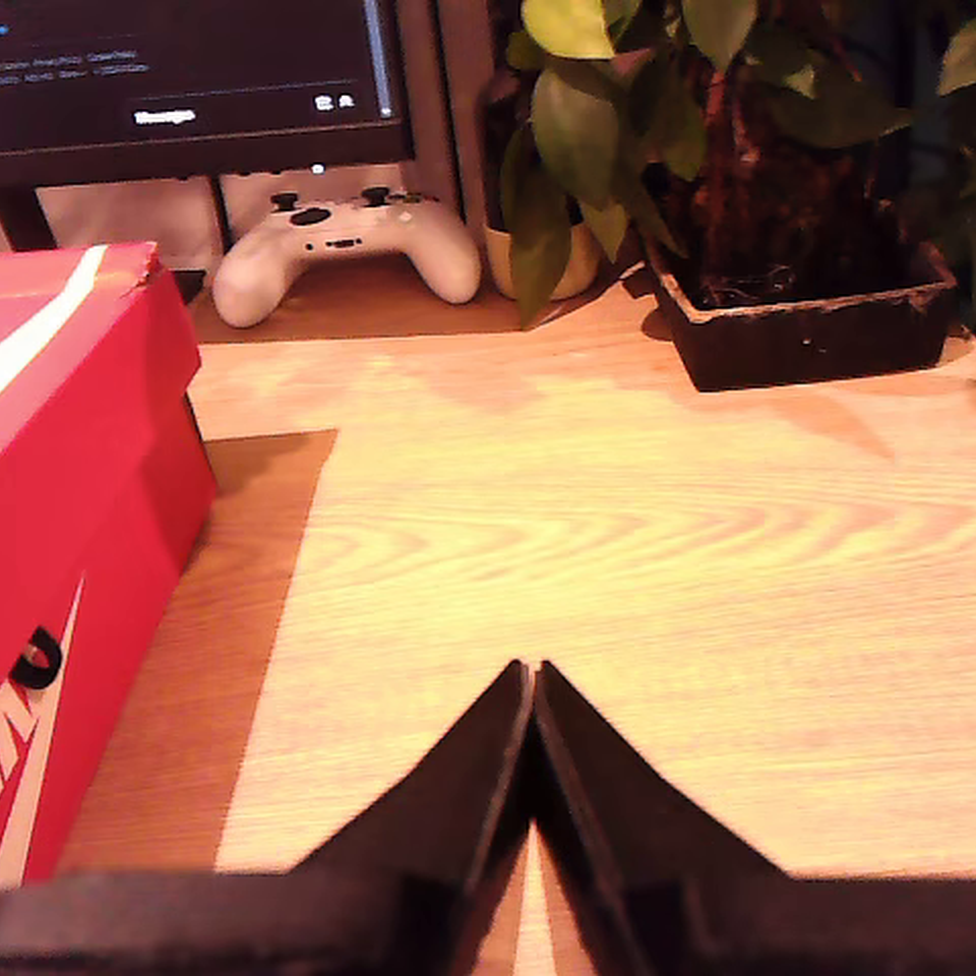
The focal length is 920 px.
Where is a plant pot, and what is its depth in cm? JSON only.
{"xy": [582, 265], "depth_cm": 52.6}
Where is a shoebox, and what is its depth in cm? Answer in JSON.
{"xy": [37, 486], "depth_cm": 25.7}
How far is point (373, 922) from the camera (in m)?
0.054
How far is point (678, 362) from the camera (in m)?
0.466
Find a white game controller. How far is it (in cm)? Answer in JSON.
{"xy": [385, 222], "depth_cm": 54.5}
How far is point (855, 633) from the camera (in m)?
0.308
